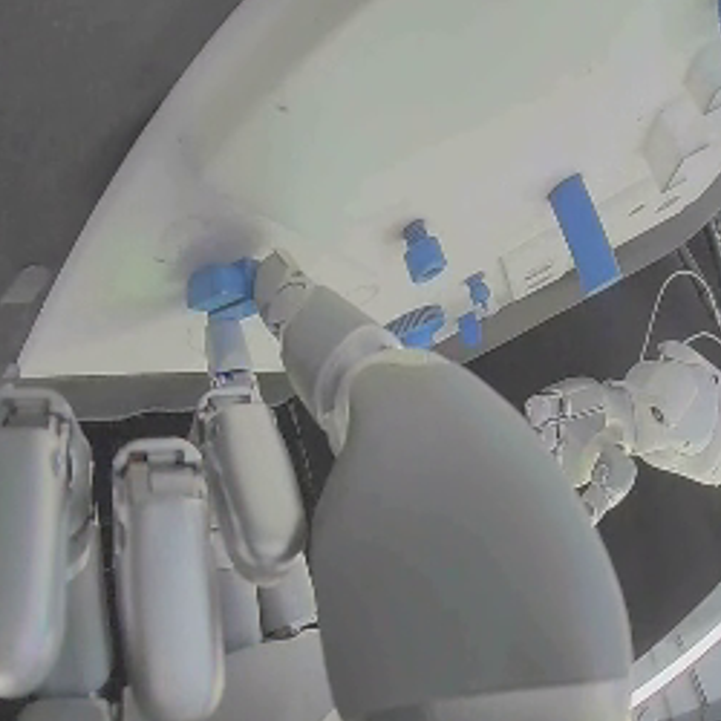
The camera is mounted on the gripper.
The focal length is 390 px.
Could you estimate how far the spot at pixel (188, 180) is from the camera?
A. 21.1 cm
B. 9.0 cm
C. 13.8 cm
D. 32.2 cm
B
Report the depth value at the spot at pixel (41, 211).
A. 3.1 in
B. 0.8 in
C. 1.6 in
A
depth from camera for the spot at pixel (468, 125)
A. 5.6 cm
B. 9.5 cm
B
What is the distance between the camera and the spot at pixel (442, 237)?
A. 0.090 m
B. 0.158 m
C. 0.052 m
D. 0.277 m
B
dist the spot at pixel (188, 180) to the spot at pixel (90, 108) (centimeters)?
2.9 cm
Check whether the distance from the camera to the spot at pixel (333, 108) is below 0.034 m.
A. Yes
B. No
B
